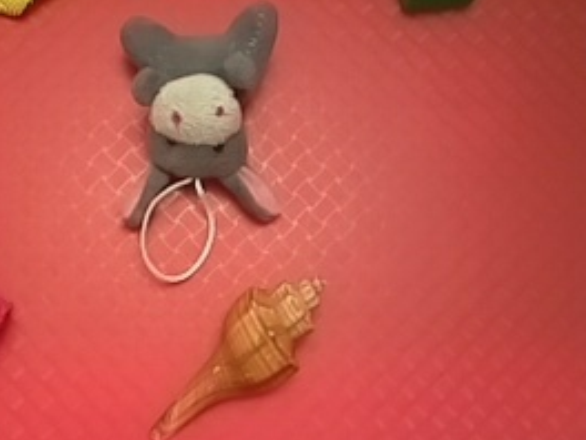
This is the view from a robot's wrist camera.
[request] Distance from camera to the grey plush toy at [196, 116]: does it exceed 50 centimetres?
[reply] no
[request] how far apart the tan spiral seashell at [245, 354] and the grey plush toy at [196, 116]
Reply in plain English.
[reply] Straight line: 8.8 centimetres.
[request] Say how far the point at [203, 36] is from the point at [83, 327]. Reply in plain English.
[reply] Looks like 12.3 centimetres.
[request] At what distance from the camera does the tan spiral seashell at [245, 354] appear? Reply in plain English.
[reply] The tan spiral seashell at [245, 354] sits about 26.4 centimetres away.
